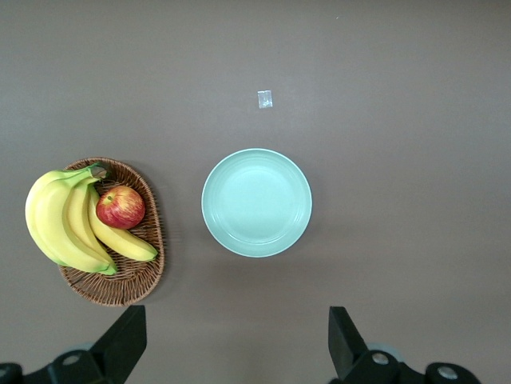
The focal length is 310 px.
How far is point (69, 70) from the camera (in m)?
0.560
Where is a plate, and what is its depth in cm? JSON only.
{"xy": [256, 192], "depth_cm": 57.1}
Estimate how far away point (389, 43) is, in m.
0.536
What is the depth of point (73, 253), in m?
0.498
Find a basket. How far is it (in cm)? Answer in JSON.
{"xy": [120, 290], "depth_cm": 59.1}
